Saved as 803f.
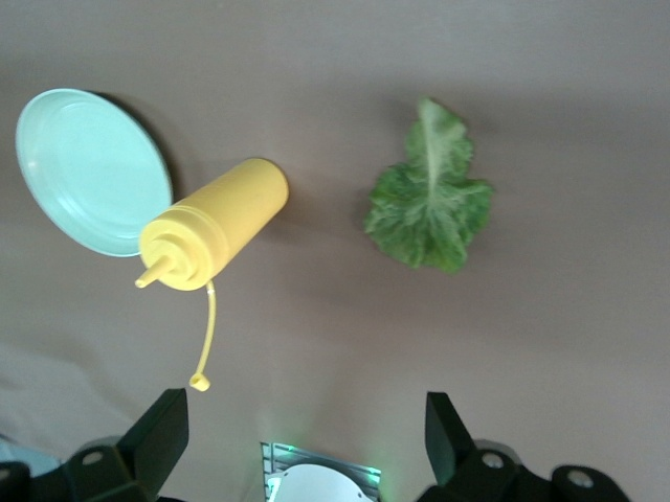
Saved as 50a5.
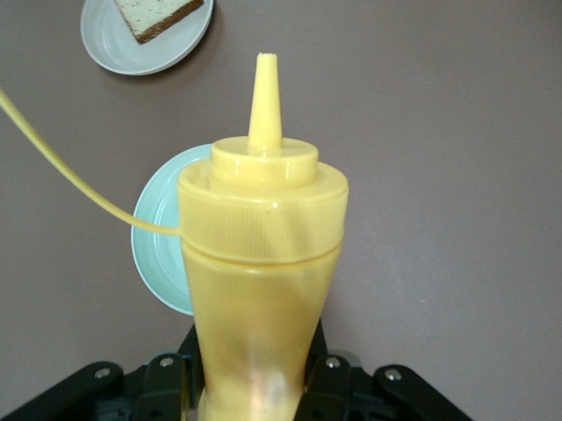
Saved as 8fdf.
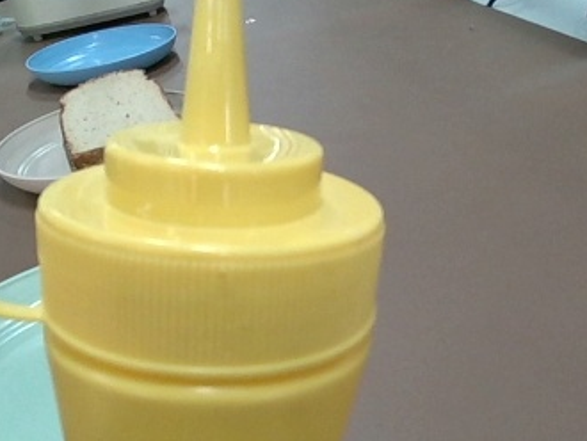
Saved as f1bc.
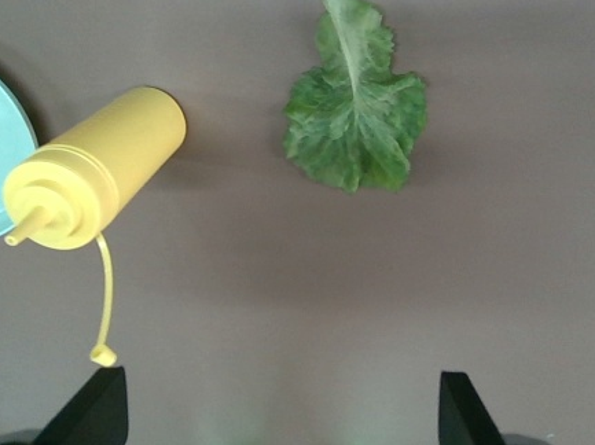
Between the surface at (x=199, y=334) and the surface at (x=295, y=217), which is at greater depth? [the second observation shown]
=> surface at (x=199, y=334)
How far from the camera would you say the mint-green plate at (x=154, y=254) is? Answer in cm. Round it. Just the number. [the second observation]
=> 41
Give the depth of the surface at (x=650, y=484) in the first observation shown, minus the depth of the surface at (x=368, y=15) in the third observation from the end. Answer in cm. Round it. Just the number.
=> 7
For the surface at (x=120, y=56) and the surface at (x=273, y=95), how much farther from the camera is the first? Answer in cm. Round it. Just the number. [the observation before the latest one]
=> 18
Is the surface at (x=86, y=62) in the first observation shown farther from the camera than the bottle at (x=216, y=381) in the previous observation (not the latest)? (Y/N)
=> Y
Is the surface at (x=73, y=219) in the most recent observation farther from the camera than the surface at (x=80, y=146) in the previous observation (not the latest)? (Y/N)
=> N
